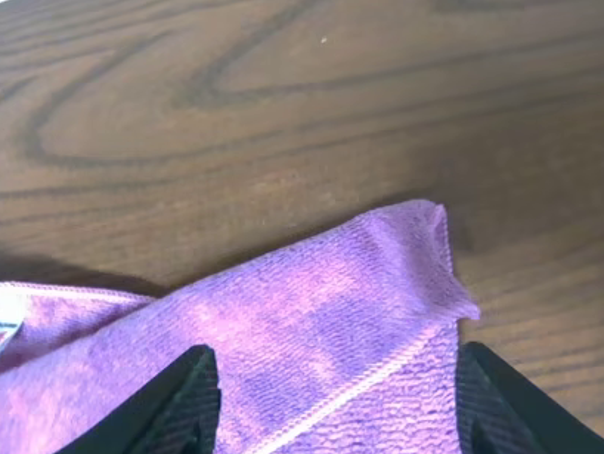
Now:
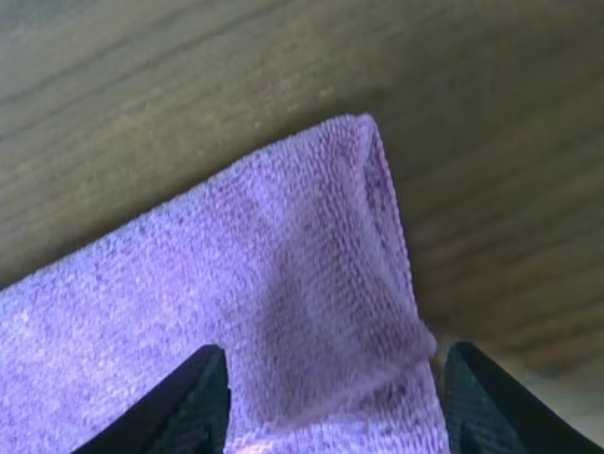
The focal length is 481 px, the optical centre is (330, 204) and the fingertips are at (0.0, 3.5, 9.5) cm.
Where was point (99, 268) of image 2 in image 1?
[261, 272]
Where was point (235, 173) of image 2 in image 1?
[358, 218]
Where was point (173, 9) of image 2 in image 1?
[313, 120]
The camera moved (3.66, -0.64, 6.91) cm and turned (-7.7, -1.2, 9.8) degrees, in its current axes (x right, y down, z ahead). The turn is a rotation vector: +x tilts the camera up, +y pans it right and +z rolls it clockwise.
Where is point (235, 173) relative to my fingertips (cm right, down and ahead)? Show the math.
Same point in image 1: (358, 218)
Lens distortion: small
Corrected for the turn = (358, 218) rotated by (7.7, 1.2, -9.8) degrees = (365, 148)
Disparity in x = 365 - 235 = 130 px
Pixels from centre = 365 - 330 = 35 px
Depth = (focal length * move right - pixels from centre * move ahead) / disparity = (481 * 3.66 - 35 * 6.91) / 130 = (1760.46 - 241.85) / 130 = 1518.61 / 130 = 11.7 cm
Right of the camera = (x - centre x) * depth / focal length = (235 - 330) * 11.7 / 481 = -2.3 cm
Down from the camera = (y - centre y) * depth / focal length = (173 - 204) * 11.7 / 481 = -0.8 cm
Offset = (right, down, depth) - fingertips = (-2.3, -0.8, 11.7) - (0.0, 3.5, 9.5) = (-2.3, -4.3, 2.2) cm
Between the fingers? no
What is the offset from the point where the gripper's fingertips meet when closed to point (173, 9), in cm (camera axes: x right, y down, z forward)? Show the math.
Same point in image 1: (313, 120)
Lens distortion: small
Corrected for the turn = (313, 120) rotated by (7.7, 1.2, -9.8) degrees = (303, 55)
Disparity in x = 303 - 173 = 130 px
Pixels from centre = 303 - 330 = -27 px
Depth = (focal length * move right - pixels from centre * move ahead) / disparity = (481 * 3.66 - (-27) * 6.91) / 130 = (1760.46 - (-186.57)) / 130 = 1947.03 / 130 = 15.0 cm
Right of the camera = (x - centre x) * depth / focal length = (173 - 330) * 15.0 / 481 = -4.9 cm
Down from the camera = (y - centre y) * depth / focal length = (9 - 204) * 15.0 / 481 = -6.1 cm
Offset = (right, down, depth) - fingertips = (-4.9, -6.1, 15.0) - (0.0, 3.5, 9.5) = (-4.9, -9.6, 5.5) cm
Between the fingers? no
